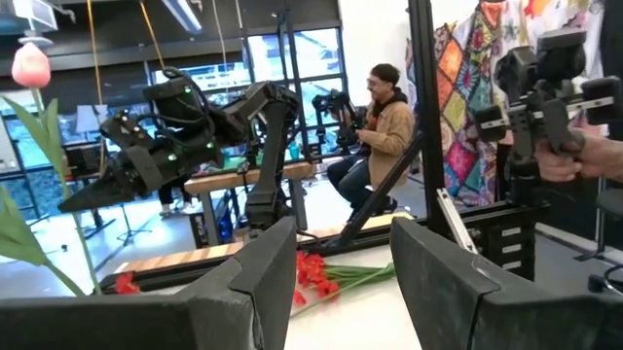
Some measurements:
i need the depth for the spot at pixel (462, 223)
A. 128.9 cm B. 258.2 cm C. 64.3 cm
C.
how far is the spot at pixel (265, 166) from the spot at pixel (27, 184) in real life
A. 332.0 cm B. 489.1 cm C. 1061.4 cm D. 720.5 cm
B.
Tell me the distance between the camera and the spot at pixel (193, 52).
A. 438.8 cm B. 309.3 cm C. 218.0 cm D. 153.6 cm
A.
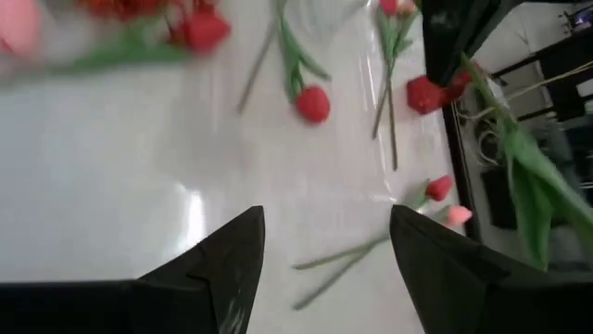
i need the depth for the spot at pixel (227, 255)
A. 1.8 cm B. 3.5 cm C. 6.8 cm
C.
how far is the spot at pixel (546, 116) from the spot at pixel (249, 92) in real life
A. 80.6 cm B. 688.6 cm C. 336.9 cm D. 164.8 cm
C.
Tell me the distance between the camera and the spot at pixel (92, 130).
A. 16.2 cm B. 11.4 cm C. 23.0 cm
C.
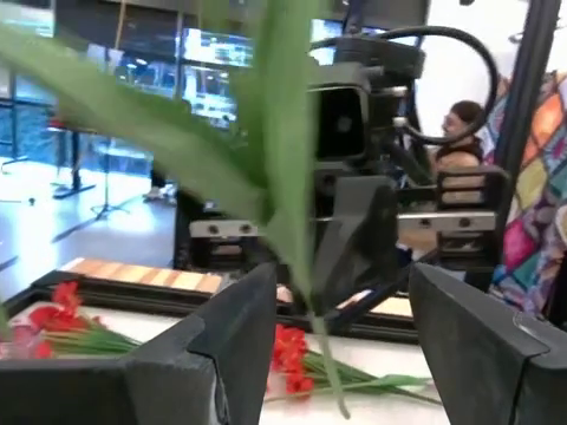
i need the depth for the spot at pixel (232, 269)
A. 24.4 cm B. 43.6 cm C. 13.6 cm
A.
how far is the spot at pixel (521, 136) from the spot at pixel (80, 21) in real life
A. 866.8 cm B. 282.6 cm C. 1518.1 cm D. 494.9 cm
D.
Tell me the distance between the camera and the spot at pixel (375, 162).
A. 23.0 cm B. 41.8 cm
A.
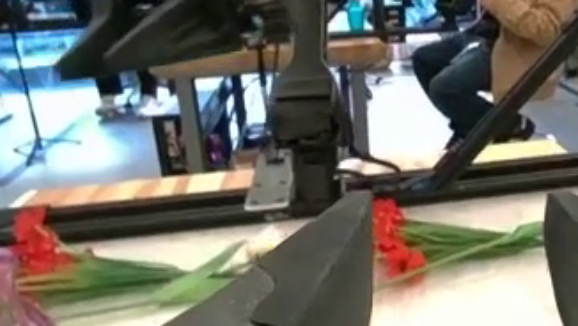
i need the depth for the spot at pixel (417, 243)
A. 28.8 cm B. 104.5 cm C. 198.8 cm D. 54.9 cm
D.
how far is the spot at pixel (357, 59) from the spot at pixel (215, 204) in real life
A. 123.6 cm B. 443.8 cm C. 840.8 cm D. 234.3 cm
A.
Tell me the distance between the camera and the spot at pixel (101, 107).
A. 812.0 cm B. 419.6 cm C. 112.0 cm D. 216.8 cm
B.
